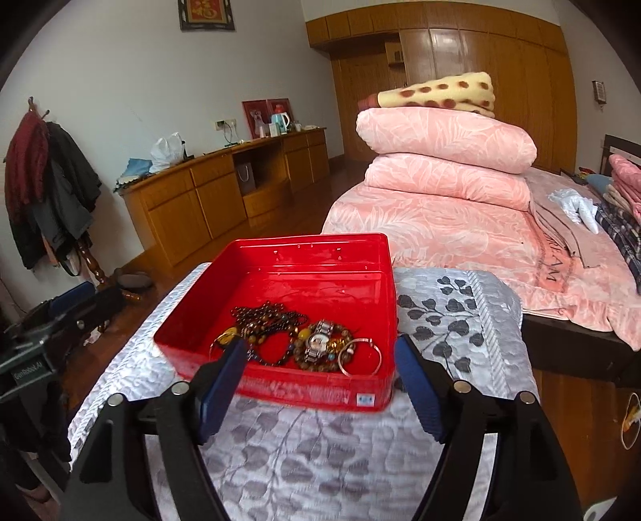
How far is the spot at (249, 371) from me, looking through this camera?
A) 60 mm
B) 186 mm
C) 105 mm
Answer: B
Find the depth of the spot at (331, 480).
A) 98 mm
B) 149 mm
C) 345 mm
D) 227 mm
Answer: B
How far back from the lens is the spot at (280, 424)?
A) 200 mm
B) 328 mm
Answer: A
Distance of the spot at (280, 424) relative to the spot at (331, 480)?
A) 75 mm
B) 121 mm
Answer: A
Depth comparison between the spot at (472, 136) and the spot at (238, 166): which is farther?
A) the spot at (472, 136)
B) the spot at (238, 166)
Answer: B
